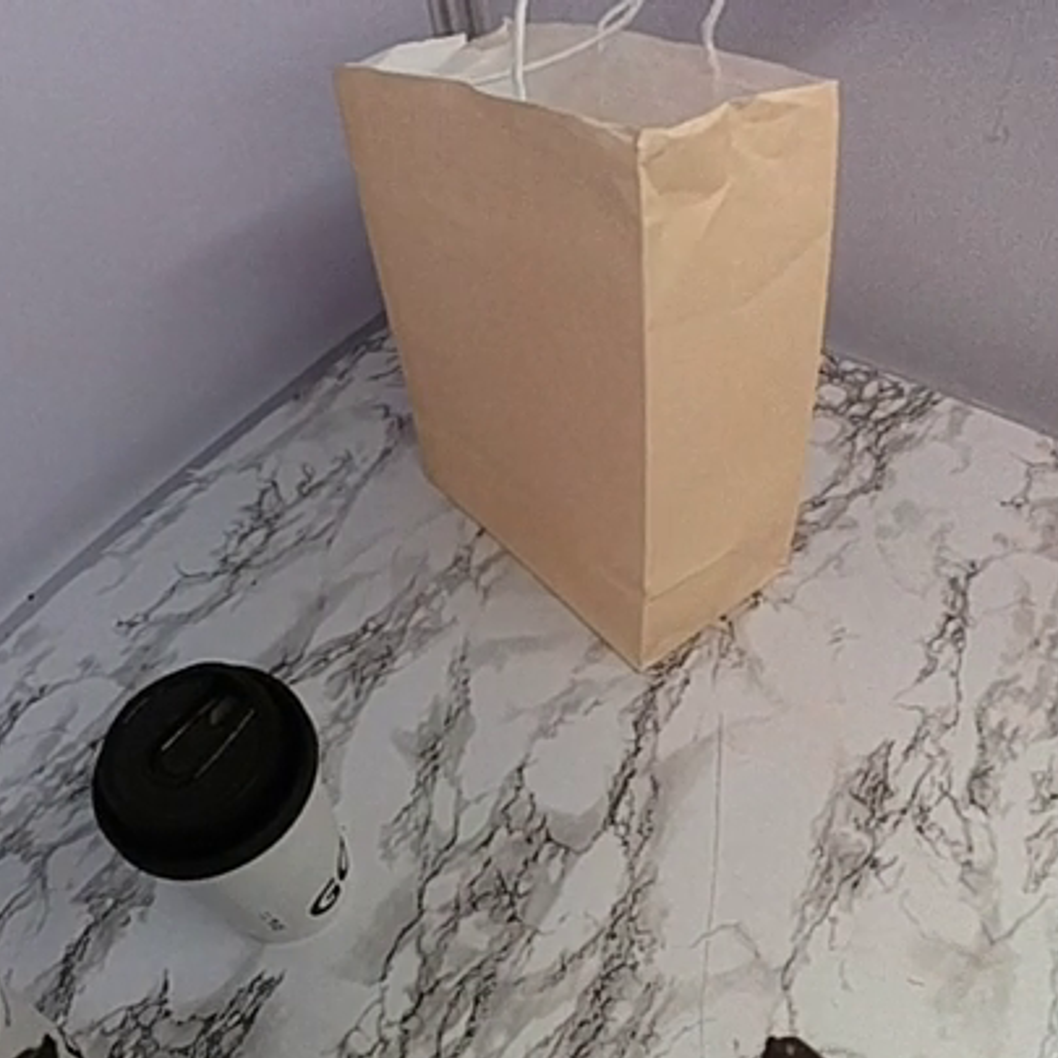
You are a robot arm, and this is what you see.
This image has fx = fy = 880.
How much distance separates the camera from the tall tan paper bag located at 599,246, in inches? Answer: Its depth is about 11.2 in.
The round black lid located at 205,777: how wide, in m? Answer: Looks like 0.086 m.
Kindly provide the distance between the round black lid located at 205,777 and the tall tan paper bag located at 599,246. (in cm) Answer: Approximately 23.3 cm.
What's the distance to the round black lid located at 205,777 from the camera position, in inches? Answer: It's 11.9 in away.
